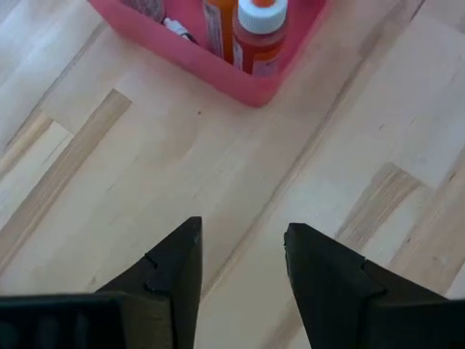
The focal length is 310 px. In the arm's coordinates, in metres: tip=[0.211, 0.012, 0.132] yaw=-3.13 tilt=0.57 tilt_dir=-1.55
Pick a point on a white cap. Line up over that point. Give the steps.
White cap: at (262, 19)
Where the gripper would land: (233, 241)
Error right in the picture ≈ 0.014 m
Error up in the picture ≈ 0.114 m
Picture right, in the arm's axes = (cos(yaw), sin(yaw)) = (cos(-3.13), sin(-3.13)) = (-1.000, -0.012)
Picture up, in the arm's axes = (-sin(yaw), cos(yaw)) = (0.012, -1.000)
Move = error right · picture right + error up · picture up = 0.014 · (-1.000, -0.012) + 0.114 · (0.012, -1.000) = (-0.013, -0.114) m
Target = tip + move = (0.211, 0.012) + (-0.013, -0.114) = (0.198, -0.102) m
Distance to move = √((-0.013)² + (-0.114)²) = 0.115 m
Lined up already (within 0.02 m)? 0.115 ≥ 0.02, so no
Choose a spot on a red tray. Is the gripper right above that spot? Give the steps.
Red tray: at (253, 90)
Where the gripper would land: (233, 241)
Error right in the picture ≈ 0.014 m
Error up in the picture ≈ 0.103 m
Picture right, in the arm's axes = (cos(yaw), sin(yaw)) = (cos(-3.13), sin(-3.13)) = (-1.000, -0.012)
Picture up, in the arm's axes = (-sin(yaw), cos(yaw)) = (0.012, -1.000)
Move = error right · picture right + error up · picture up = 0.014 · (-1.000, -0.012) + 0.103 · (0.012, -1.000) = (-0.013, -0.103) m
Target = tip + move = (0.211, 0.012) + (-0.013, -0.103) = (0.198, -0.091) m
Distance to move = √((-0.013)² + (-0.103)²) = 0.104 m
Lined up (within 0.02 m)? 0.104 ≥ 0.02, so no
